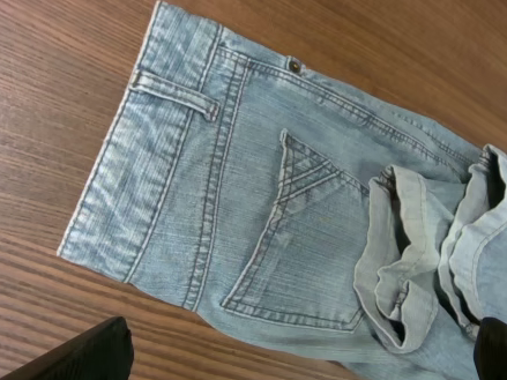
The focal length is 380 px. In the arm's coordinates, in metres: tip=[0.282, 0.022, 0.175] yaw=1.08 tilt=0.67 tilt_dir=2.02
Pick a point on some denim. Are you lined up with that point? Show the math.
Denim: pixel (291, 208)
Where the gripper would land if it went straight down: (197, 271)
Offset right in the picture: about 0.064 m
Offset up in the picture: about 0.043 m
Picture right, in the arm's axes = (cos(yaw), sin(yaw)) = (cos(1.08), sin(1.08)) = (0.471, 0.882)
Picture up, in the arm's axes = (-sin(yaw), cos(yaw)) = (-0.882, 0.471)
Move = offset right * picture right + offset up * picture up = 0.064 * (0.471, 0.882) + 0.043 * (-0.882, 0.471) = (-0.008, 0.077) m
New position = tip + move = (0.282, 0.022) + (-0.008, 0.077) = (0.274, 0.099) m
Distance to move = sqrt((-0.008)^2 + 0.077^2) = 0.077 m
Lined up (within 0.02 m)? 0.077 >= 0.02, so no
